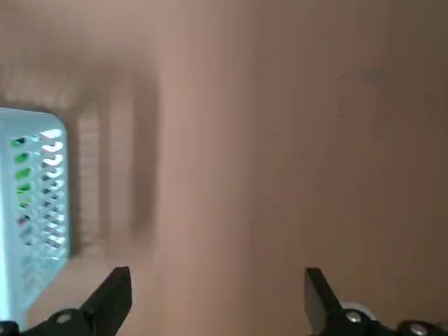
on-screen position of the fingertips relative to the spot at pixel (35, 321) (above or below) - above
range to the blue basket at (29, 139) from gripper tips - 32.2 cm
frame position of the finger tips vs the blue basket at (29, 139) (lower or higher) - lower
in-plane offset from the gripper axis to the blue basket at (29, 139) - left 24.0 cm and up 6.5 cm
